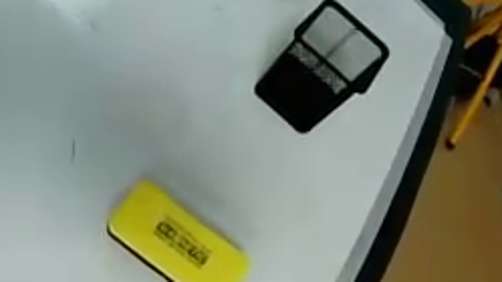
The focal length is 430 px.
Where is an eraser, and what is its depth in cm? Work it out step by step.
Location: (174, 242)
Edge pixels: (159, 272), (199, 219)
Size in pixels = sqrt((199 - 159)^2 + (272 - 219)^2) = 66 px
Physical size ≈ 5.1 cm
Depth = focal length * physical size / size in pixels = 430 * 5.1 / 66 = 33.2 cm
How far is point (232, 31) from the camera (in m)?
0.441
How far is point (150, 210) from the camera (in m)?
0.317
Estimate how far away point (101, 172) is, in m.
0.339
